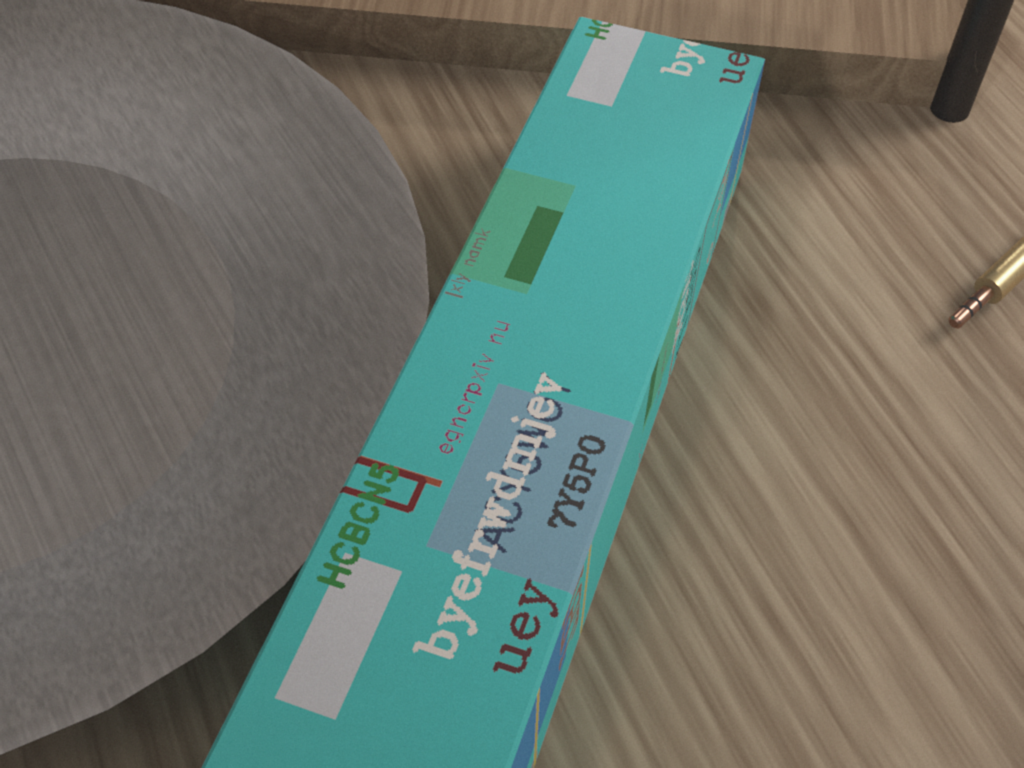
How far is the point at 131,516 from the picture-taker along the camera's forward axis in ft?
0.836

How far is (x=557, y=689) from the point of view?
23.1cm

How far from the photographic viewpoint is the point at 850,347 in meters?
0.287

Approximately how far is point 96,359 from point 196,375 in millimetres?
23

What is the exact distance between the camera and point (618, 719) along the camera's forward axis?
0.774 ft

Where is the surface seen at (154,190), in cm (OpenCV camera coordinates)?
(-8.8, -4.8, 31.0)

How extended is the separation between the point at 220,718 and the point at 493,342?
88 millimetres

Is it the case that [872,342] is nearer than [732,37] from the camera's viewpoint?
Yes

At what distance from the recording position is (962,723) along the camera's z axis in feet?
0.773

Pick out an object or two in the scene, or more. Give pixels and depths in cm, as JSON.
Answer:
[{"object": "plug", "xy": [993, 284], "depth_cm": 29.0}]

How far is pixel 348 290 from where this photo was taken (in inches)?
10.94

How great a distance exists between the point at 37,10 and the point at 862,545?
0.805ft

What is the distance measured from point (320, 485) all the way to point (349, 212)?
0.245 feet

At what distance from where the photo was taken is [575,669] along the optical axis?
0.793ft

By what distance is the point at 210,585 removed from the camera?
23.3 centimetres

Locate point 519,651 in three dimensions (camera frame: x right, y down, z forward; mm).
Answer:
(1, 44, 204)

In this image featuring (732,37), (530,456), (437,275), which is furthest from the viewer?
(732,37)

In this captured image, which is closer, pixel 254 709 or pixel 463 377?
pixel 254 709
